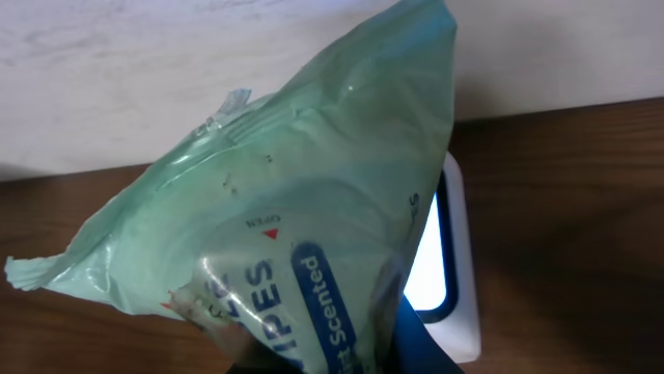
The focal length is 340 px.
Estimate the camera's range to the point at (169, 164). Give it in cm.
8.3 centimetres
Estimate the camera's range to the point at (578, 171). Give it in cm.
23.3 centimetres
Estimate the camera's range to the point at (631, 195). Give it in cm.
21.9 centimetres
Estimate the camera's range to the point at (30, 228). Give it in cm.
35.8 centimetres
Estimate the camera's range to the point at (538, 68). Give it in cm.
20.0 centimetres
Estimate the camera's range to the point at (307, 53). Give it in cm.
19.1 centimetres
